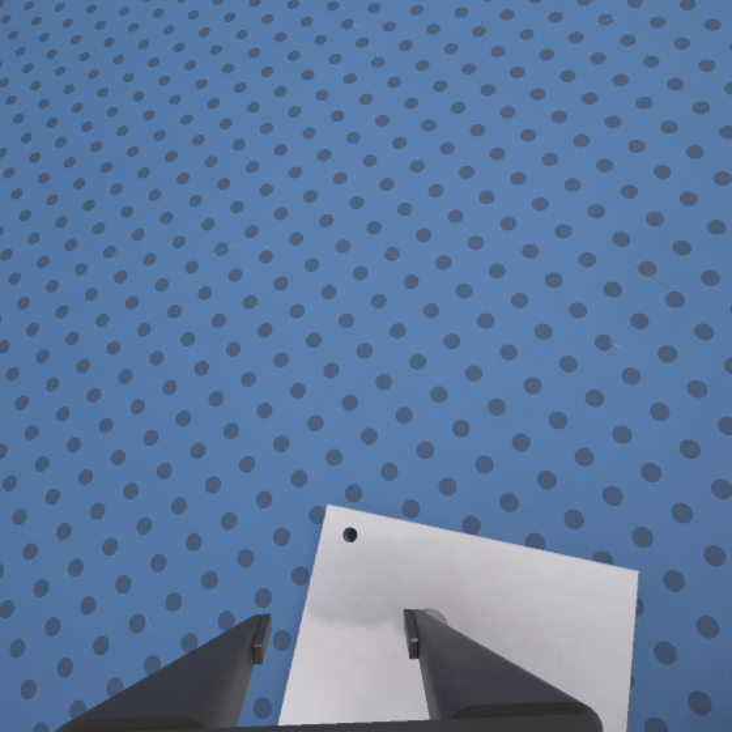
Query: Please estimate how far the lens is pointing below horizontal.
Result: 69°
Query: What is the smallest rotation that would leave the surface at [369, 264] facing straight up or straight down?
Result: 0°
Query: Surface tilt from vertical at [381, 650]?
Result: 90°
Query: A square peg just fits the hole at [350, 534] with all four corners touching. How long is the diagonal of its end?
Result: 0.005 m
